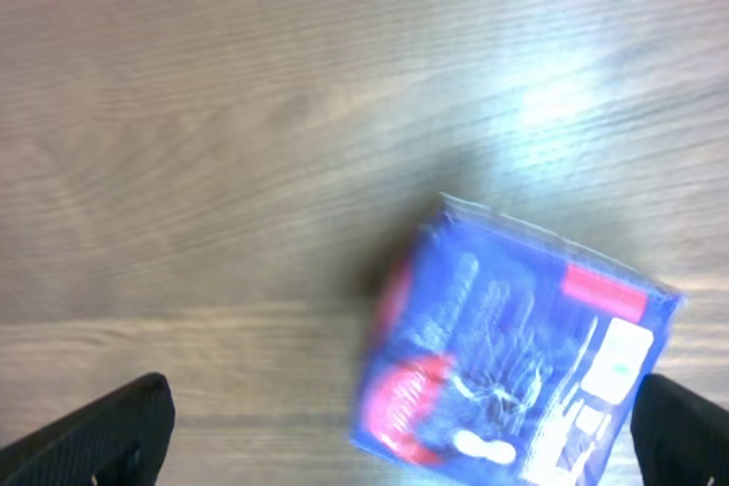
Q1. What's the lateral misalignment of the purple packet relative to the jaws? Roughly is fine.
A1. 2 in to the right

Q2. For this image, determine the depth of the purple packet. Roughly is fine.
A2. Roughly 8 in

